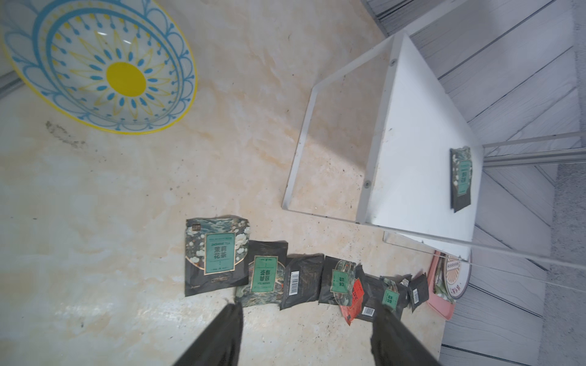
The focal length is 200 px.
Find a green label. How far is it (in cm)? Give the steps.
Pixel: (462, 176)
Edges: (463, 194), (465, 161)
Apparent size = sqrt((465 - 463)**2 + (194 - 161)**2) = 33 px
Actual size ~ 4.7 cm
Distance from the camera = focal length * actual size / apparent size = 200 * 4.7 / 33 = 28.5 cm
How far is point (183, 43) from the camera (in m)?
0.199
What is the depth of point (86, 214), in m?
0.202
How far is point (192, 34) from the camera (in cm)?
24.8
